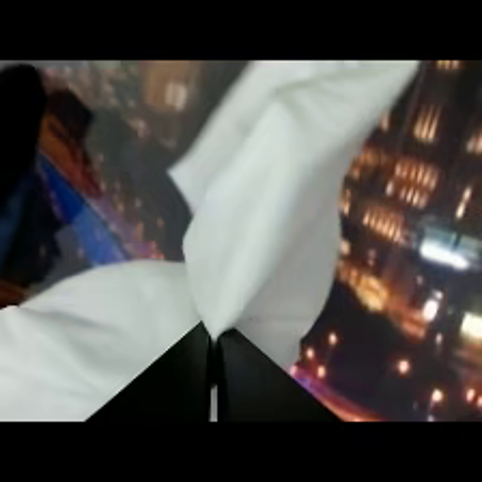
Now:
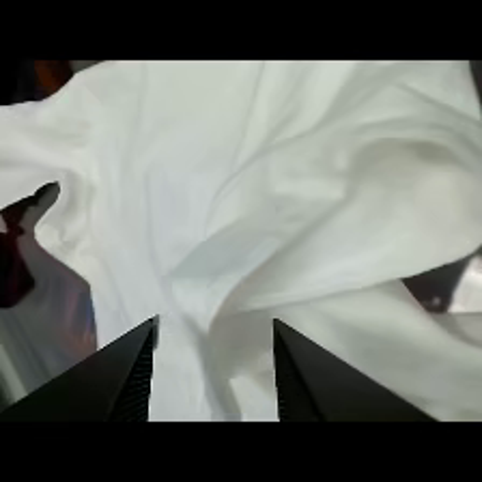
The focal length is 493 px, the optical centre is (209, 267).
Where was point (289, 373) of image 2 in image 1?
on the gripper
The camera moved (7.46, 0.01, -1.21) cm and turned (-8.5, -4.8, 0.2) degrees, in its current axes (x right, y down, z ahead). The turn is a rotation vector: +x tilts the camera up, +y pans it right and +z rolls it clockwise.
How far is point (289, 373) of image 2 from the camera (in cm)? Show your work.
Same point in image 1: it moves with the camera, so can't triangulate
Estimated depth ≈ 16.6 cm
